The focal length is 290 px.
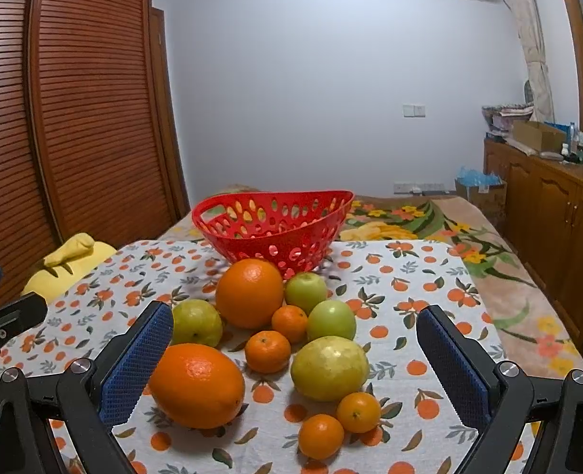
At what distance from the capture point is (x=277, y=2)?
172.5cm

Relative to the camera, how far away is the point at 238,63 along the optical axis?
2.015m

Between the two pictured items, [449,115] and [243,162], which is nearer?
[449,115]

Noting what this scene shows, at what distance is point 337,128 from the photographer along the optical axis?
6.941 ft

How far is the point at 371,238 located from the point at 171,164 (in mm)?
1117

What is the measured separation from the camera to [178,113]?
229.3 cm

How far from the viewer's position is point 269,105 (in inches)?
84.03

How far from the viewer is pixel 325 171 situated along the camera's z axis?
7.522 ft

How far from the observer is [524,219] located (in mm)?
1337

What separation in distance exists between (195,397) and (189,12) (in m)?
2.744

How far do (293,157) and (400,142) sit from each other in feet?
2.798

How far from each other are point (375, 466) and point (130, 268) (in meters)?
0.521

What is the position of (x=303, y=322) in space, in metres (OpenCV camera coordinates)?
(0.012, 0.091, 0.304)

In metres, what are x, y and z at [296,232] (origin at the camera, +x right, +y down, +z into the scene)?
(0.006, -0.005, 0.349)

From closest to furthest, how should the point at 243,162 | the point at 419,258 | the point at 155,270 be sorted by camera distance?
the point at 419,258 < the point at 155,270 < the point at 243,162

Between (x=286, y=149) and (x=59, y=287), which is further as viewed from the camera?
(x=286, y=149)

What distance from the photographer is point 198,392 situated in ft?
0.622

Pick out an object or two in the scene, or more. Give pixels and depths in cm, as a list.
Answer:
- floral blanket (421, 219): 122.1 cm
- empty red perforated basket (277, 221): 54.6 cm
